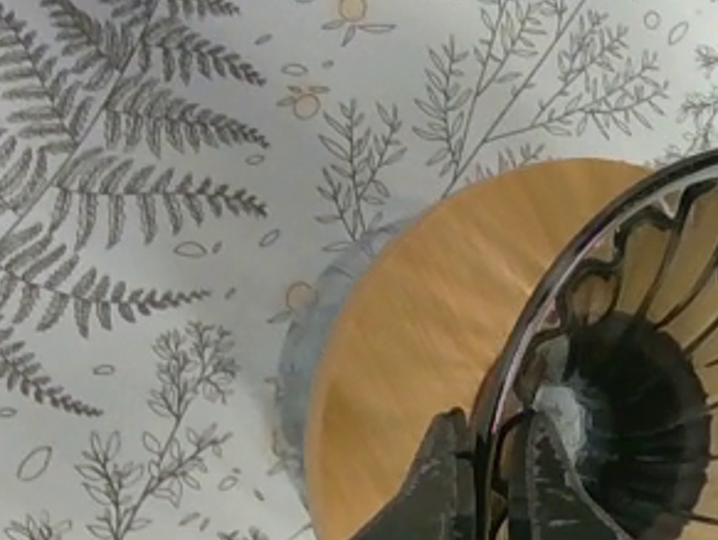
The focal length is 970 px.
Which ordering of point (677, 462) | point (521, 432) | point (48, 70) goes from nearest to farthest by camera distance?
point (521, 432), point (677, 462), point (48, 70)

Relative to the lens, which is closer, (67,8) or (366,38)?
(67,8)

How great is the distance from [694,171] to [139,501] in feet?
0.617

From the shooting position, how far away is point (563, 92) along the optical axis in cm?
31.7

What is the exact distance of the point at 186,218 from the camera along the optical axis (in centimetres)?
28.1

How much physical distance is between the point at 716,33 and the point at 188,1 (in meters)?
0.183

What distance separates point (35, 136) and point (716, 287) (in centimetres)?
18.2

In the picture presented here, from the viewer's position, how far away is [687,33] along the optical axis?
33.2 cm

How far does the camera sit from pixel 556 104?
316 mm

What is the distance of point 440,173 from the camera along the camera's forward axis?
303 mm

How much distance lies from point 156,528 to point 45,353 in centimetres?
5.6

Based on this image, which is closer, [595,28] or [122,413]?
[122,413]

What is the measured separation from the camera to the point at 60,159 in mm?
272

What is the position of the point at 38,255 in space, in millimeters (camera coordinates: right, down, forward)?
(-83, -4, 270)

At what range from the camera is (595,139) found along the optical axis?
1.050 feet

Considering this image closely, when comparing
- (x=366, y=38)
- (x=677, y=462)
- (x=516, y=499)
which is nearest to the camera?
(x=516, y=499)

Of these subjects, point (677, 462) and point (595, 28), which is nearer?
point (677, 462)

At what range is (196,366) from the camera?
28.0cm

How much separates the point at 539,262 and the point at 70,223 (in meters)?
0.138

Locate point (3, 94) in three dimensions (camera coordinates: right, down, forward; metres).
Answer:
(-0.091, -0.045, 0.269)

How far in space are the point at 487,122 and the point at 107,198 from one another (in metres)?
0.116

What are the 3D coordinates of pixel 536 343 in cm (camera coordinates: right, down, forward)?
(2.8, 1.1, 14.8)

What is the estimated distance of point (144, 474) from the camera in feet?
0.902
